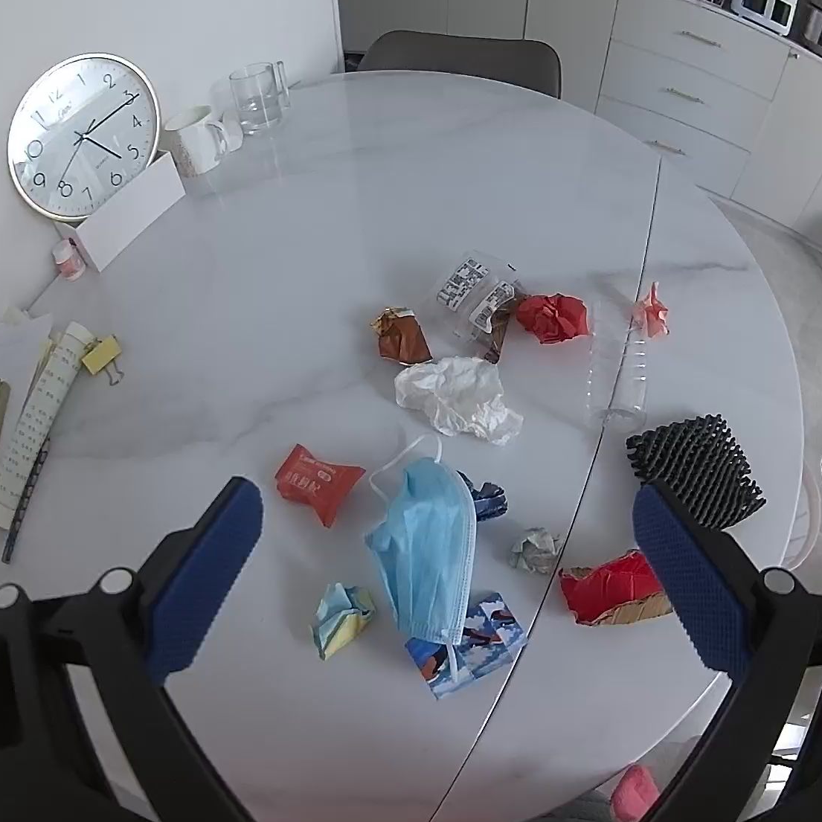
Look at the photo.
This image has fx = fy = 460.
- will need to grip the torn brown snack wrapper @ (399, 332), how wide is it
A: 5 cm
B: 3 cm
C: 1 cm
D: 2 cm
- A
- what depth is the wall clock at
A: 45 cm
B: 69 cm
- A
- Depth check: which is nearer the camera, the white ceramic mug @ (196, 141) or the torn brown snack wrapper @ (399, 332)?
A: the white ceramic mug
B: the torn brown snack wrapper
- B
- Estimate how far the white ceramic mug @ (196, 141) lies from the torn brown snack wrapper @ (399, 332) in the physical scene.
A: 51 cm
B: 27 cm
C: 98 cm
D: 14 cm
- A
